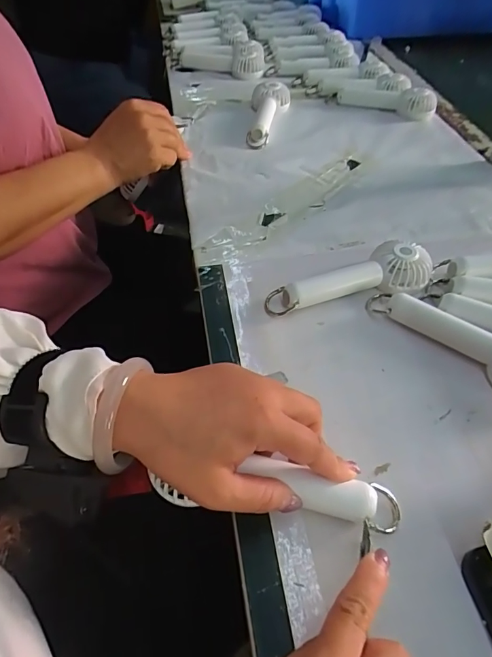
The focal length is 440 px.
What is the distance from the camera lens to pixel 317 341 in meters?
0.381

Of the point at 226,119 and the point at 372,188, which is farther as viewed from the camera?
the point at 226,119

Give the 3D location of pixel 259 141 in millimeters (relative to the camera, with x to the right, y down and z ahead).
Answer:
(18, -257, 599)

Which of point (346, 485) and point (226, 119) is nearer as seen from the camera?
point (346, 485)

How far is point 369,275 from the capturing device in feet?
1.338

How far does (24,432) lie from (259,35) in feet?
3.168

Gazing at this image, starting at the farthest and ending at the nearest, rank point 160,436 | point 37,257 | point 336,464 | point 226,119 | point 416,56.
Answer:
point 416,56, point 226,119, point 37,257, point 336,464, point 160,436

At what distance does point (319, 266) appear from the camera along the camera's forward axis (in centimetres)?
44.3

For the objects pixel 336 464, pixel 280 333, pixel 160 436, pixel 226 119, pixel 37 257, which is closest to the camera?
pixel 160 436

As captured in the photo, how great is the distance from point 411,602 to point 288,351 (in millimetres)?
192

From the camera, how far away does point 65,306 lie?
0.555m

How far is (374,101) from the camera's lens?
68.8 cm

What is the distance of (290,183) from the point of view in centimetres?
54.2

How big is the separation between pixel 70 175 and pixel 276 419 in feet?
1.164

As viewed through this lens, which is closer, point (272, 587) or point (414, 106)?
point (272, 587)

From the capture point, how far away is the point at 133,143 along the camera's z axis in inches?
19.17

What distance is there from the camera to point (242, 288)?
0.420 meters

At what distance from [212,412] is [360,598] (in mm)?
119

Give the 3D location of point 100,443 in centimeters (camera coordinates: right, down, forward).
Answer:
(-8.3, 6.6, 24.9)

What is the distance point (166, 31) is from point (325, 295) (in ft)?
2.612

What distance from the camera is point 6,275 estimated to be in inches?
18.41

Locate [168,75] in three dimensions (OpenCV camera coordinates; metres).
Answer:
(-0.137, -0.447, 0.768)

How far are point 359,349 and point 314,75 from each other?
569 mm
